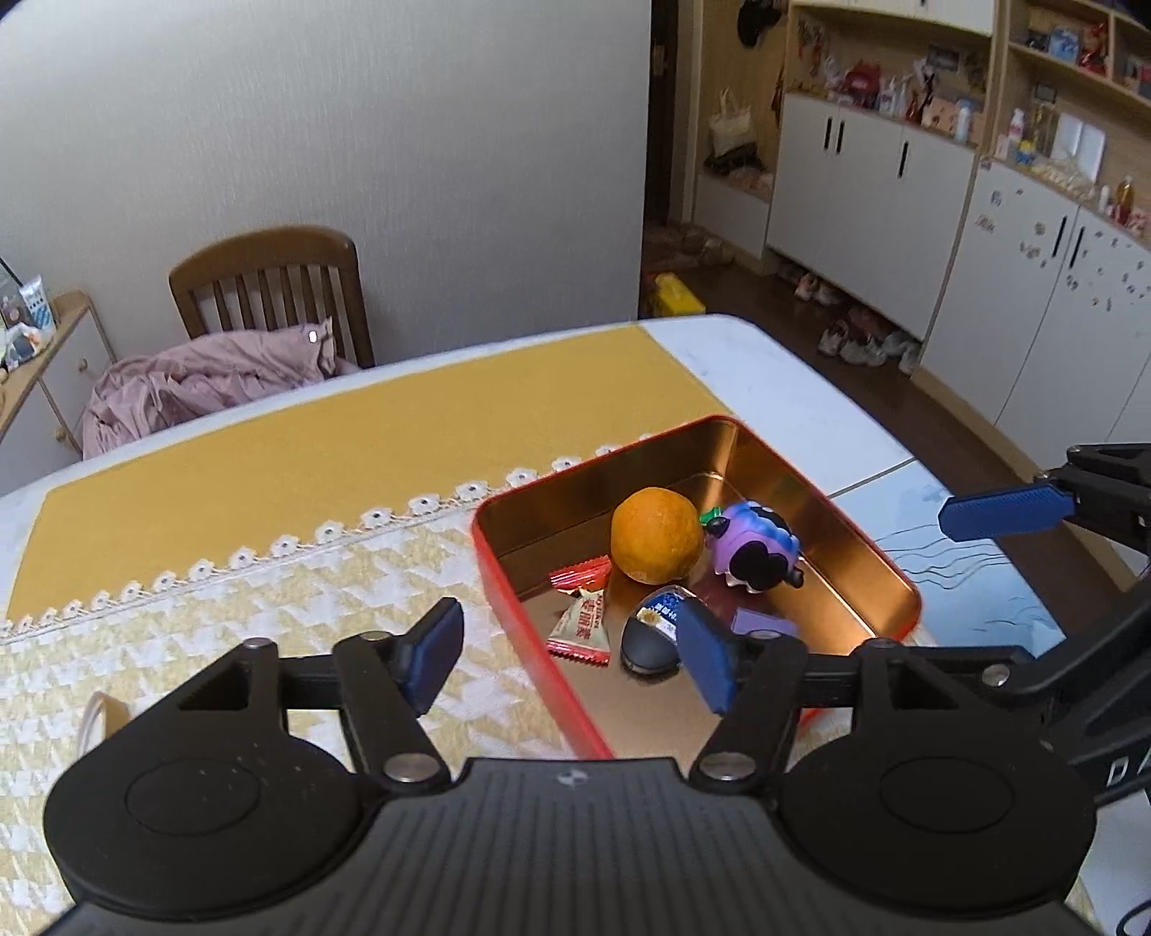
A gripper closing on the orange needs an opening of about 4.9 centimeters.
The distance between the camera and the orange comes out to 27.8 centimeters.
